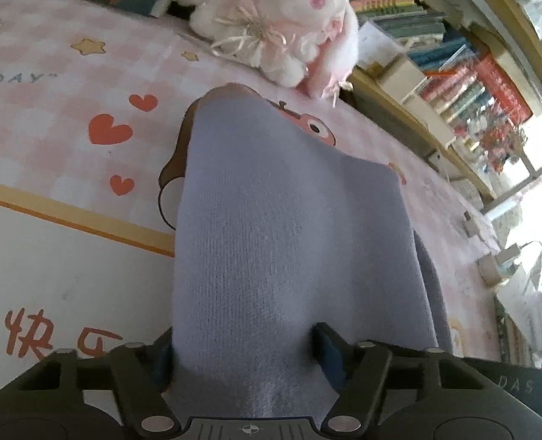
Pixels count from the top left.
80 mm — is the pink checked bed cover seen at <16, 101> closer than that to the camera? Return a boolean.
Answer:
False
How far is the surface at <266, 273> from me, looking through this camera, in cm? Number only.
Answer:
13.2
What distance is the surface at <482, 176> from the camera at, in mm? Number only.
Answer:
594
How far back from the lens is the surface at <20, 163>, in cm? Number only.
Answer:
15.2
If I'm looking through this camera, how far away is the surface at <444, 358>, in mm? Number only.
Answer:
81
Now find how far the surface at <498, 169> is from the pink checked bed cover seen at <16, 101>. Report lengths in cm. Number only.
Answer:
80.8
